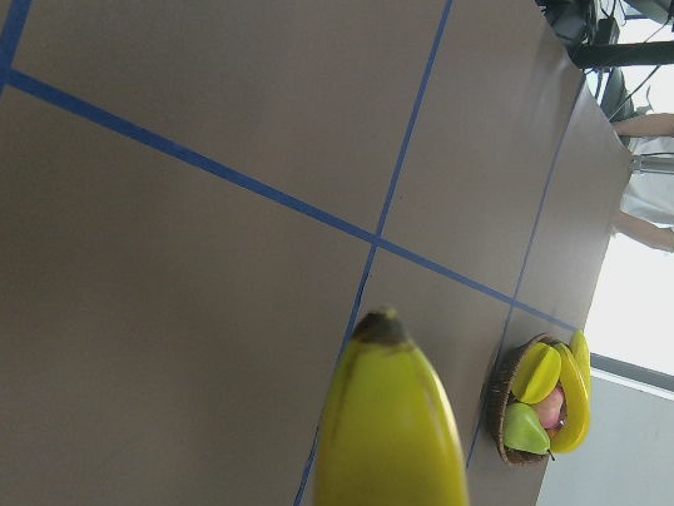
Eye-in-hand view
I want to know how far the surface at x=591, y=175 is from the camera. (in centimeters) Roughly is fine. 109
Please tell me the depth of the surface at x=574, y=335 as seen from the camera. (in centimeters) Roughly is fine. 109
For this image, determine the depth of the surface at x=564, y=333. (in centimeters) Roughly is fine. 115
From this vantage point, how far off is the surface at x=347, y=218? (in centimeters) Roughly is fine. 60
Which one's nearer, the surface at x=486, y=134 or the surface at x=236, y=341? surface at x=236, y=341
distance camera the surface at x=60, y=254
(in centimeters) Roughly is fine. 39
